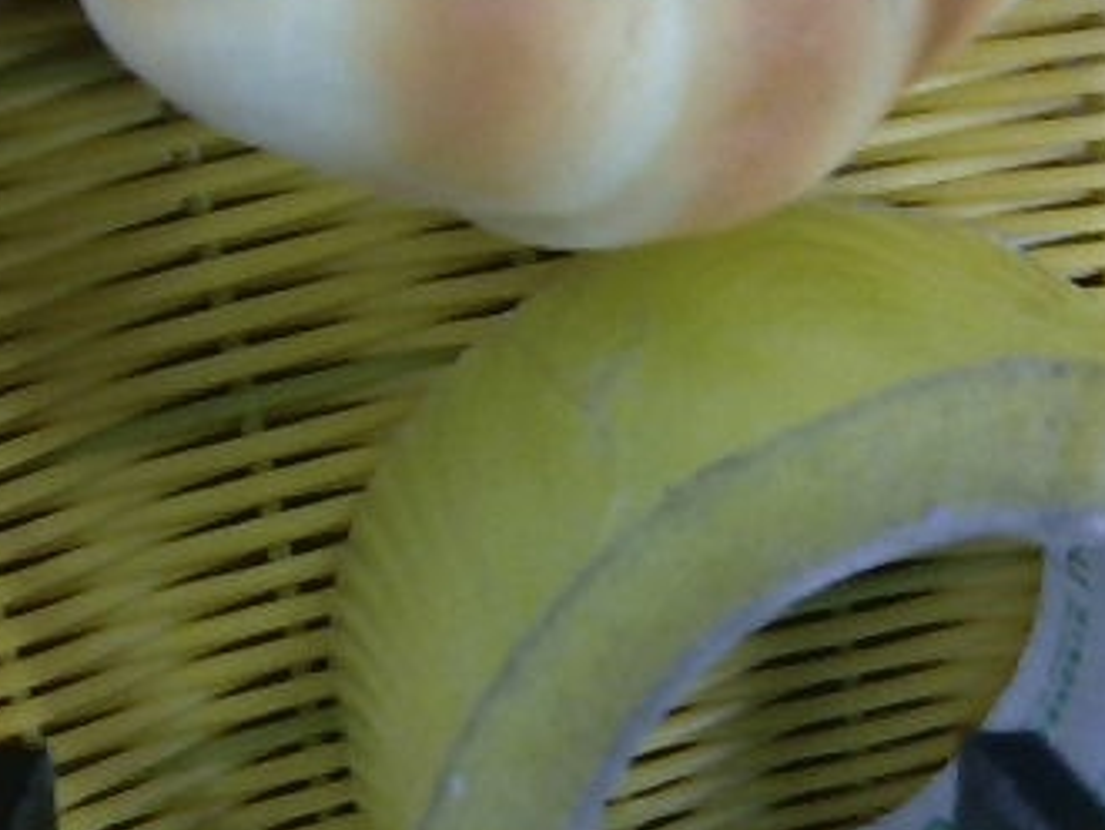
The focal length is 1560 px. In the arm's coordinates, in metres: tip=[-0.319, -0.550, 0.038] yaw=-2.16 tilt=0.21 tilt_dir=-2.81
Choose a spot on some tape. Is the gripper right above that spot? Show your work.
Tape: pixel (704, 433)
Where the gripper would land: (496, 777)
Offset right in the picture ≈ 0.017 m
Offset up in the picture ≈ 0.040 m
Picture right, in the arm's axes = (cos(yaw), sin(yaw)) = (cos(-2.16), sin(-2.16)) = (-0.556, -0.831)
Picture up, in the arm's axes = (-sin(yaw), cos(yaw)) = (0.831, -0.556)
Move = offset right × picture right + offset up × picture up = 0.017 × (-0.556, -0.831) + 0.040 × (0.831, -0.556) = (0.024, -0.036) m
New position = tip + move = (-0.319, -0.550) + (0.024, -0.036) = (-0.295, -0.586) m
Distance to move = √(0.024² + (-0.036)²) = 0.043 m
Lined up (within 0.02 m)? 0.043 ≥ 0.02, so no
